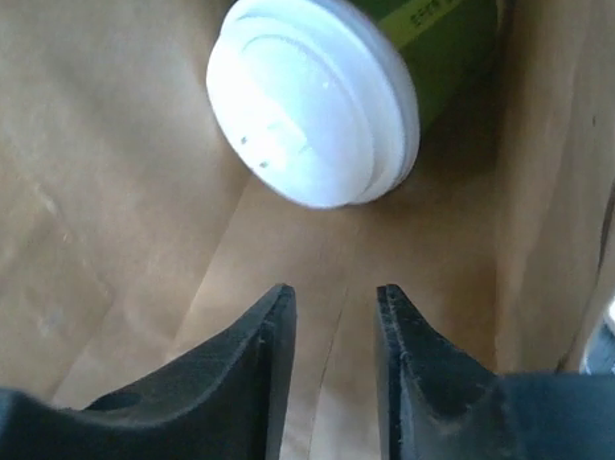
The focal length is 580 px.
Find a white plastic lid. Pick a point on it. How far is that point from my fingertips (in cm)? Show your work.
Where the fingertips would meet: at (330, 296), depth ≈ 14.9 cm
White plastic lid: at (311, 89), depth ≈ 19.1 cm
Ahead = object depth - fingertip depth = 19.1 - 14.9 = 4.2 cm
Right of the fingertips ≈ -0.9 cm
Down from the fingertips ≈ -6.4 cm
Distance = √(ahead² + right² + down²) = √(4.2² + (-0.9)² + (-6.4)²) = 7.7 cm
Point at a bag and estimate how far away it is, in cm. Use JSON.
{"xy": [35, 205], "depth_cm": 16.0}
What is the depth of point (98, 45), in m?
0.177
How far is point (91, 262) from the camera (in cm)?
17.9
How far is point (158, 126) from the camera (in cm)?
20.3
